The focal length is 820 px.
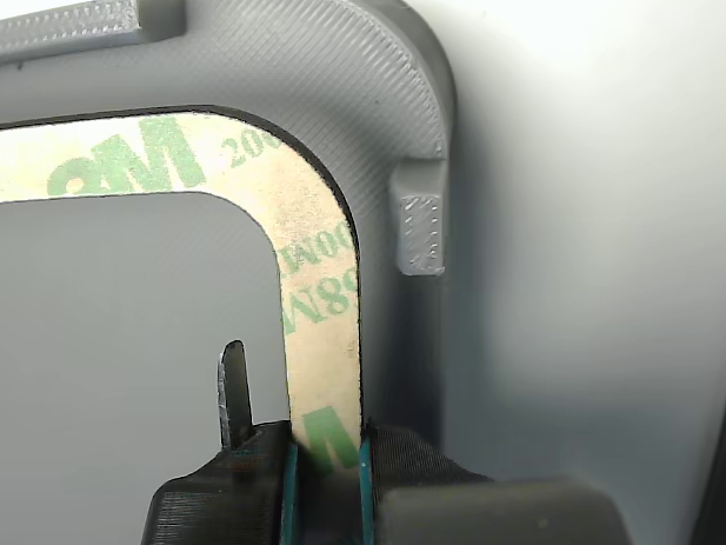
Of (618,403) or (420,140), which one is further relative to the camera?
(618,403)

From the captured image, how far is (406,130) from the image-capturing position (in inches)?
5.12

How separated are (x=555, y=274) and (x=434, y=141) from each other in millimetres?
75

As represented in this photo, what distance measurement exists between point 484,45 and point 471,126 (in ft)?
0.06

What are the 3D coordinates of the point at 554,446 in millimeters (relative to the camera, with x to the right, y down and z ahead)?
(52, 47, 211)

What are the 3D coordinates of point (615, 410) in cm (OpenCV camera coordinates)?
(6.7, 3.6, 20.5)

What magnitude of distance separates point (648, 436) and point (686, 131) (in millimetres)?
85

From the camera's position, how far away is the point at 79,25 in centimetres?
11.1

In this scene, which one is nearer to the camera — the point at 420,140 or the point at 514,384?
the point at 420,140

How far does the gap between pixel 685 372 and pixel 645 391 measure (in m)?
0.01

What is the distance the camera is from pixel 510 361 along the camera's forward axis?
20.3 cm

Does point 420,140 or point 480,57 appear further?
point 480,57

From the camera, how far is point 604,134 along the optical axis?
0.18 metres

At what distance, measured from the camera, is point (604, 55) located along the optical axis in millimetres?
171

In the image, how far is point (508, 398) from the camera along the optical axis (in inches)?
8.16

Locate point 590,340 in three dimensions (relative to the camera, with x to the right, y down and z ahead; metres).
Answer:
(0.057, 0.017, 0.198)

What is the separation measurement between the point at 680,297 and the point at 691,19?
0.07 metres

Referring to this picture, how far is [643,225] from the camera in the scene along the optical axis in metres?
0.18

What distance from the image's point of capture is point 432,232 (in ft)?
0.38

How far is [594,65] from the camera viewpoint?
172mm

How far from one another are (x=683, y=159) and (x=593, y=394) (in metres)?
0.07
